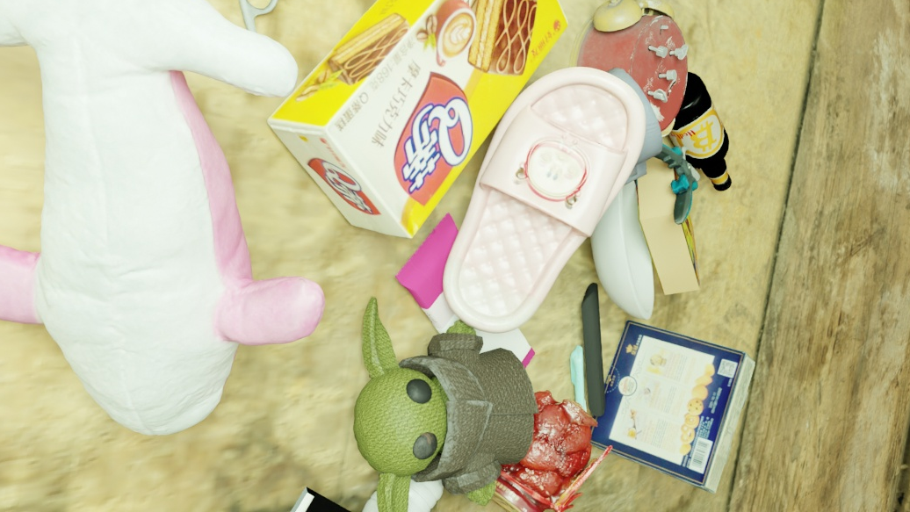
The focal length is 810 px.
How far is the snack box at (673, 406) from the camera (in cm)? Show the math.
Edge pixels: (692, 337), (651, 467)
Real span parallel to the image plane ≈ 14.5 cm
Apparent span = √((692 − 651)² + (467 − 337)²) = 136 px
Depth = focal length × real span ÷ apparent span = 810 × 14.5 ÷ 136 = 86.4 cm
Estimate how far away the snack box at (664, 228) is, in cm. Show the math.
Edge pixels: (648, 161), (683, 293)
Real span parallel to the image plane ≈ 14.6 cm
Apparent span = √((683 − 648)² + (293 − 161)²) = 137 px
Depth = focal length × real span ÷ apparent span = 810 × 14.6 ÷ 137 = 86.3 cm
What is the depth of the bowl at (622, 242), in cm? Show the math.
Edge pixels: (620, 191), (646, 319)
Real span parallel to the image plane ≈ 13.0 cm
Apparent span = √((646 − 620)² + (319 − 191)²) = 131 px
Depth = focal length × real span ÷ apparent span = 810 × 13.0 ÷ 131 = 80.4 cm
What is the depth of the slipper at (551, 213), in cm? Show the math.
Edge pixels: (629, 76), (452, 310)
Real span parallel to the image plane ≈ 22.3 cm
Apparent span = √((629 − 452)² + (310 − 76)²) = 293 px
Depth = focal length × real span ÷ apparent span = 810 × 22.3 ÷ 293 = 61.6 cm
